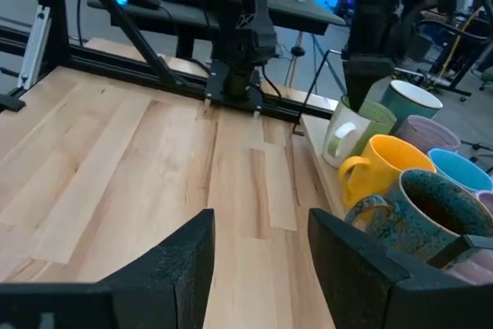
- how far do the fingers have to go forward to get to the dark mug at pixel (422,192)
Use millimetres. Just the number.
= 220
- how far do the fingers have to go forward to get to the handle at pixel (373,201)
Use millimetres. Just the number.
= 170
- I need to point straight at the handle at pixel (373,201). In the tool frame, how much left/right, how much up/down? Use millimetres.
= 125 right, then 80 down
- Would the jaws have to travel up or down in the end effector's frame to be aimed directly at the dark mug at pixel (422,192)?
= down
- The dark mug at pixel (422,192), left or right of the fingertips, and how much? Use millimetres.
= 206 right
